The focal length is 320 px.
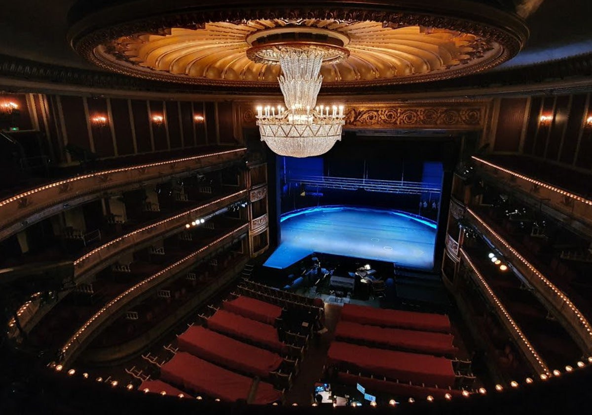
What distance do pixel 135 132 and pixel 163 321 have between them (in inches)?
272

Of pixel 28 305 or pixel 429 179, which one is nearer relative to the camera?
pixel 28 305

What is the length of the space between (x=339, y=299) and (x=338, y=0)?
1213cm

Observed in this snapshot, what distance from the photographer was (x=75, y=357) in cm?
782

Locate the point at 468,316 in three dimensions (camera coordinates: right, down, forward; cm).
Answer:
(601, 379, 1123)

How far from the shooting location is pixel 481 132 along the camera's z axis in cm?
1161

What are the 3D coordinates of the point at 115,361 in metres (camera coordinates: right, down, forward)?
(-5.52, 4.71, 9.87)

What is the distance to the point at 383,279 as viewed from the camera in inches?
566

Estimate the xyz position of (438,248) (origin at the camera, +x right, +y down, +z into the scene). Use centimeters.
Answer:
(620, 179, 1399)

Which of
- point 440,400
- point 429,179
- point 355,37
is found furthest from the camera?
point 429,179

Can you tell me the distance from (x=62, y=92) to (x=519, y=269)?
12613mm

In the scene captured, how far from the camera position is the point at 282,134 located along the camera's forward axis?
20.3 ft

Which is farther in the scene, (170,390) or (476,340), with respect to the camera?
(476,340)

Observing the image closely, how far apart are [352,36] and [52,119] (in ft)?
29.3

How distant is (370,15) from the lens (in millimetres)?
2834

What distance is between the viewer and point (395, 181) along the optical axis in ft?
64.9

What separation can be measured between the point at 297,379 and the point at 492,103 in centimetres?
1110

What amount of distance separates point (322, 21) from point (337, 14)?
2.06 meters

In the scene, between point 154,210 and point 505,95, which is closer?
point 505,95

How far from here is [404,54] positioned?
6031 mm

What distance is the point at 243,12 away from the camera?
2.80 metres

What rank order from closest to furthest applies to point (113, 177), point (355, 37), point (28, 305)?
point (355, 37) → point (28, 305) → point (113, 177)

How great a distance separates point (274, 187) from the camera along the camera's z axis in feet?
52.5
